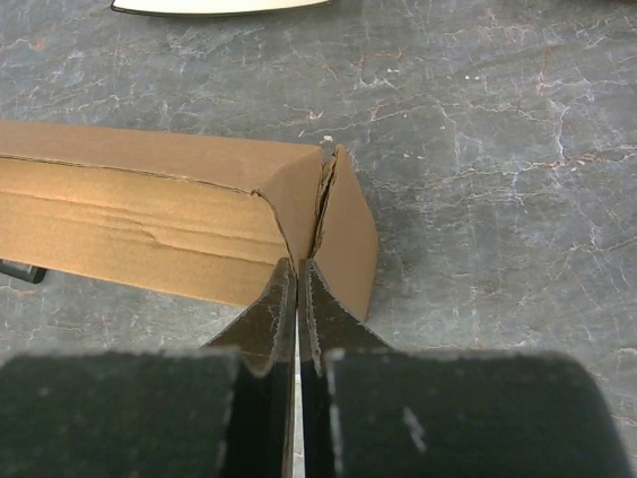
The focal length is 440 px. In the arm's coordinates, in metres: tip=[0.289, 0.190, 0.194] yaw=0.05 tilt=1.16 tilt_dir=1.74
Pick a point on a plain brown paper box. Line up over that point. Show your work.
Plain brown paper box: at (175, 213)
Spot straight below the gripper: (367, 302)
Gap right in the picture ≈ -0.046 m
Gap up in the picture ≈ 0.022 m
Picture right, in the arm's axes = (cos(yaw), sin(yaw)) = (cos(0.05), sin(0.05)) = (0.999, 0.050)
Picture up, in the arm's axes = (-sin(yaw), cos(yaw)) = (-0.050, 0.999)
Move = gap right × picture right + gap up × picture up = -0.046 × (0.999, 0.050) + 0.022 × (-0.050, 0.999) = (-0.047, 0.020) m
Target = tip + move = (0.289, 0.190) + (-0.047, 0.020) = (0.242, 0.210) m
Distance to move = √((-0.047)² + 0.020²) = 0.051 m
Lined up to begin with (within 0.02 m)? 0.051 ≥ 0.02, so no
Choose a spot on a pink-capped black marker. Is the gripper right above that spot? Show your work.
Pink-capped black marker: at (9, 269)
Spot straight below the gripper: (367, 302)
Gap right in the picture ≈ -0.323 m
Gap up in the picture ≈ 0.037 m
Picture right, in the arm's axes = (cos(yaw), sin(yaw)) = (cos(0.05), sin(0.05)) = (0.999, 0.050)
Picture up, in the arm's axes = (-sin(yaw), cos(yaw)) = (-0.050, 0.999)
Move = gap right × picture right + gap up × picture up = -0.323 × (0.999, 0.050) + 0.037 × (-0.050, 0.999) = (-0.325, 0.021) m
Target = tip + move = (0.289, 0.190) + (-0.325, 0.021) = (-0.036, 0.211) m
Distance to move = √((-0.325)² + 0.021²) = 0.326 m
Lined up (within 0.02 m)? 0.326 ≥ 0.02, so no
